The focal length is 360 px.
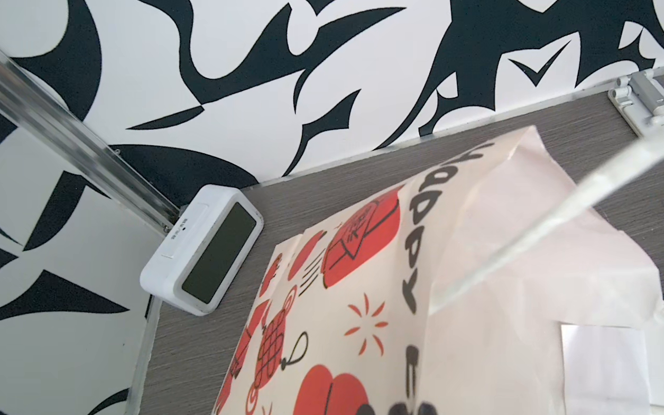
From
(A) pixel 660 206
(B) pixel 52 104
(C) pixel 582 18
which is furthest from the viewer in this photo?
(B) pixel 52 104

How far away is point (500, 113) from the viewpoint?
501 millimetres

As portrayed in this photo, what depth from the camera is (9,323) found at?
0.415m

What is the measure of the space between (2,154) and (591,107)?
27.20 inches

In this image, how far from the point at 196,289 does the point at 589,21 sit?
1.872ft

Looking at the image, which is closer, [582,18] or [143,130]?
[582,18]

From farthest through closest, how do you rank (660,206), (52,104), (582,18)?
(52,104) > (582,18) > (660,206)

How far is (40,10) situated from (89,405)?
0.387m

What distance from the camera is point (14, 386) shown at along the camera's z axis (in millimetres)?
402

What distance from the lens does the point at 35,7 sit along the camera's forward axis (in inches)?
16.66

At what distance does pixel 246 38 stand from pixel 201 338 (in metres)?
0.324

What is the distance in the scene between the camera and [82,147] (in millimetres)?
514

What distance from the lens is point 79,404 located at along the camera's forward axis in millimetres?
447

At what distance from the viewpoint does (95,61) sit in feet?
1.513

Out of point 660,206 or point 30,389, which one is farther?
point 30,389

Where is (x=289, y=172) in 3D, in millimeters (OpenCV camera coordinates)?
(-58, -49, 582)

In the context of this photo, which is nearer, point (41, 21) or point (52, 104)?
point (41, 21)

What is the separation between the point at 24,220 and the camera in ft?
1.495

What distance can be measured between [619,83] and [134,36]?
584mm

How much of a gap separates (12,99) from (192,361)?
32.0 centimetres

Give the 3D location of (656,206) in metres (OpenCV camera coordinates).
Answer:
(0.355, -0.002, 0.323)

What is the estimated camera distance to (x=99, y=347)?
19.20 inches

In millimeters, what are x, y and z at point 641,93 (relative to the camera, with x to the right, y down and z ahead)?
(394, -137, 385)
